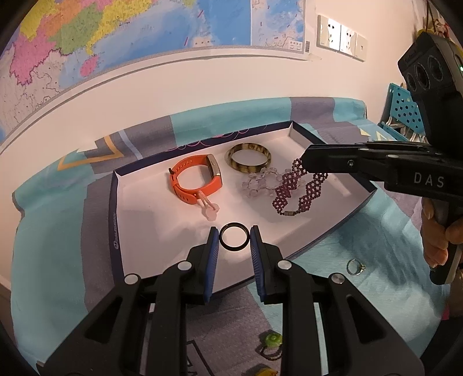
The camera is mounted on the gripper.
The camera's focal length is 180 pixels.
1. How far should the jaws open to grab the orange watch, in millimetres?
60 millimeters.
